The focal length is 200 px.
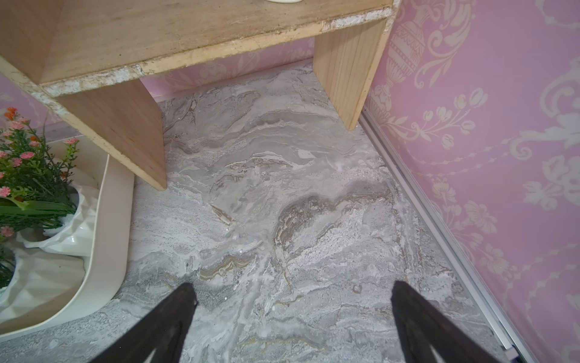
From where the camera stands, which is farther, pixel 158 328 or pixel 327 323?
pixel 327 323

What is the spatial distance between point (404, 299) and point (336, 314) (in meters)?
0.24

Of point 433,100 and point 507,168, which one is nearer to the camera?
point 507,168

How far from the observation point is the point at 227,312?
0.948 feet

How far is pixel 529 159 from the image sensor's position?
0.24 meters

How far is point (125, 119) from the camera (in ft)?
1.01

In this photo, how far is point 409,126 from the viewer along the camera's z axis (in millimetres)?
406

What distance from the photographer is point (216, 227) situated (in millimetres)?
344

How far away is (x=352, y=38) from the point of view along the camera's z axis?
32.8 centimetres

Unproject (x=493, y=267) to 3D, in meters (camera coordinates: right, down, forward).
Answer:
(0.322, 0.133, 0.321)

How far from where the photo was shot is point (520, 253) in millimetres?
282

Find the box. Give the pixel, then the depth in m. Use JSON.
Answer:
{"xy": [110, 235], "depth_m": 0.286}

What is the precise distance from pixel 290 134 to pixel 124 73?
0.924ft

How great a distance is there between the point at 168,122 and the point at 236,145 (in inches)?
6.58

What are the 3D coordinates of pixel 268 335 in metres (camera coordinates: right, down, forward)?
(-0.030, 0.199, 0.277)

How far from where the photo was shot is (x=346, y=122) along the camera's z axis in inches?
16.67

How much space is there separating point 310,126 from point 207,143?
21.8 cm
